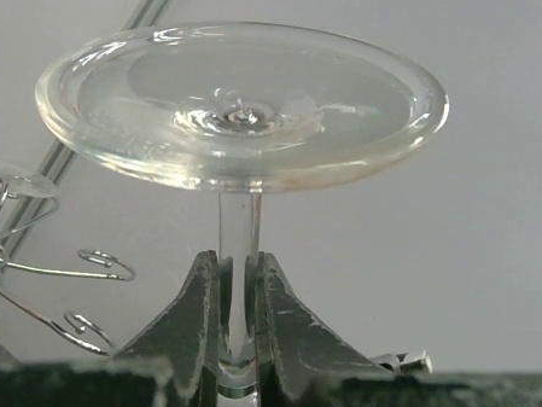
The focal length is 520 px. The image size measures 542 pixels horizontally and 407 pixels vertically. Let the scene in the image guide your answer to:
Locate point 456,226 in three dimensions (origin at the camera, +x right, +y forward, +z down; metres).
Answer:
(0.232, 0.661, 0.029)

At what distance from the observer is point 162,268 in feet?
2.520

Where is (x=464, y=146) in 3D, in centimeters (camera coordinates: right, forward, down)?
(24.3, 66.5, -7.2)

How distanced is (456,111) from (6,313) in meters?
0.750

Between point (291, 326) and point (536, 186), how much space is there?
635 mm

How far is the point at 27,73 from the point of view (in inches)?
27.11

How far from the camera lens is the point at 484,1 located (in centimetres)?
66.9

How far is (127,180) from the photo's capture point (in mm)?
797

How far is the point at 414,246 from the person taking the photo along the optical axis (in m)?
0.673

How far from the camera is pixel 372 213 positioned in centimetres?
69.1

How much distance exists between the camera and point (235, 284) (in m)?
0.117

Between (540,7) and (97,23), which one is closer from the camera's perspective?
(540,7)

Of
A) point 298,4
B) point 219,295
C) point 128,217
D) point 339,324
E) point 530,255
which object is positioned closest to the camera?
point 219,295

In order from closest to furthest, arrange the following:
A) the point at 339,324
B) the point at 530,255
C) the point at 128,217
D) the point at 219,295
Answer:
the point at 219,295 < the point at 530,255 < the point at 339,324 < the point at 128,217

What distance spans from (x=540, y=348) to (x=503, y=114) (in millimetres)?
286

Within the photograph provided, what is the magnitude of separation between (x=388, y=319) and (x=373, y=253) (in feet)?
0.284

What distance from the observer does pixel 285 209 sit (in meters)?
0.723

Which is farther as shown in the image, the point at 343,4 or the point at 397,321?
the point at 343,4

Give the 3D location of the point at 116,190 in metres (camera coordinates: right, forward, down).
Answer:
(-0.241, 0.801, -0.021)

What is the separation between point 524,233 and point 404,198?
0.146 m

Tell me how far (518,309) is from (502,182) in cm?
15.4

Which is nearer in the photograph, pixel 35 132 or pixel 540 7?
pixel 540 7

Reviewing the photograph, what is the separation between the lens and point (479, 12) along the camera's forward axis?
0.671 m
